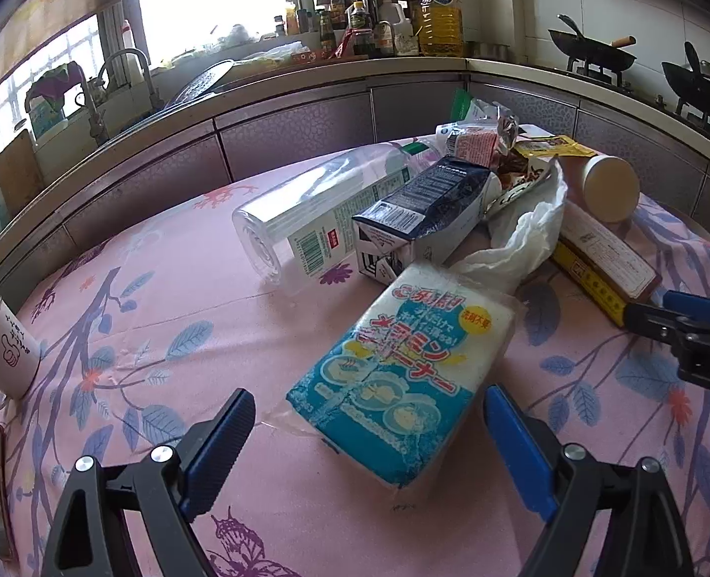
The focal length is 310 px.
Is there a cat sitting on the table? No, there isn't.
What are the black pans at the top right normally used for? Cooking food
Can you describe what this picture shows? A gripper reaches toward a blue and white packet on a pink floral tablecloth, with an empty plastic bottle, cartons and other packaging behind it and a kitchen counter in the background.
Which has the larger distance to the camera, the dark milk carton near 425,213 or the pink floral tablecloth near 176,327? The pink floral tablecloth
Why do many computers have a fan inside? The fan moves air to keep the parts from overheating.
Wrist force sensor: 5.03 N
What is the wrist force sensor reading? 5.03 N
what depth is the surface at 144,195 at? 19.6 inches
